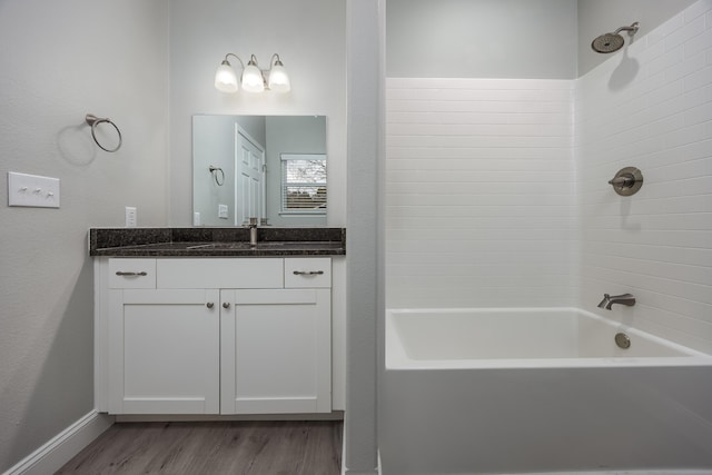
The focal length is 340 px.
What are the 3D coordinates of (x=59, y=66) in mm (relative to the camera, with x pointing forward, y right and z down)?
(1406, -1244, -719)

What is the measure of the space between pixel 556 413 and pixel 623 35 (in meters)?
1.80

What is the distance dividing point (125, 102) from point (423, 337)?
2.08 metres

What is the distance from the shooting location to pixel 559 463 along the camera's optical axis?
1.21 m

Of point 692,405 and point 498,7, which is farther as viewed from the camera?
point 498,7

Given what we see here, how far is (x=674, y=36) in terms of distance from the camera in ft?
4.66

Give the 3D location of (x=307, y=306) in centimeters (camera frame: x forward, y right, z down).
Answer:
(160, -23, 33)

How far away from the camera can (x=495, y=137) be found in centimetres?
201

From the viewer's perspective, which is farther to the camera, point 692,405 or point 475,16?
point 475,16

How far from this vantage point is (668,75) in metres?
1.45

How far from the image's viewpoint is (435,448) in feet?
3.88

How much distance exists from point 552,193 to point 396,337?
1332mm

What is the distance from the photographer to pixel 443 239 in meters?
2.02

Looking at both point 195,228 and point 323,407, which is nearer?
point 323,407

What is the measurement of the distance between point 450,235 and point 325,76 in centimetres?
128

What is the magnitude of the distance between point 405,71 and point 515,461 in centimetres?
197

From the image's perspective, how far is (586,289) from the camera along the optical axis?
1.96 meters

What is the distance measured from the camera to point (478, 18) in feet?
6.59

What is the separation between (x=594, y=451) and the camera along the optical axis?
3.95 ft

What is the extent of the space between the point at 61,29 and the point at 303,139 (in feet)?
3.95

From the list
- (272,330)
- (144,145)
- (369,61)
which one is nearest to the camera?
(369,61)

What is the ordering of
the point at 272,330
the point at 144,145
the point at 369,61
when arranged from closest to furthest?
the point at 369,61
the point at 272,330
the point at 144,145

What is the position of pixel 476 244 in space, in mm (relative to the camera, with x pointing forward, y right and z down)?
(2027, 730, 40)
